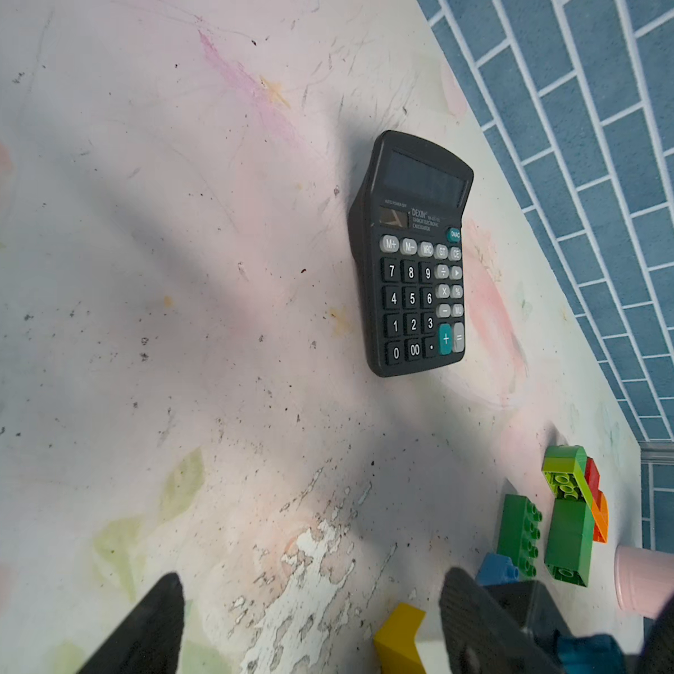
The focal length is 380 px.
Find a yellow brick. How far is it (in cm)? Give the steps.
Pixel: (395, 640)
Opposite edges: (373, 638), (414, 638)
Size in the image = 414 - 373 = 41 px
Actual size ≈ 2.5 cm
Distance from the camera = focal length × actual size / size in the image = 380 × 2.5 / 41 = 23.2 cm
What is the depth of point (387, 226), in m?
0.248
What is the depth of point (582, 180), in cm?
45.9
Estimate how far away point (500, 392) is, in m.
0.388
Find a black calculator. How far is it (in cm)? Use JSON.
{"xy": [410, 200], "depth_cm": 25.9}
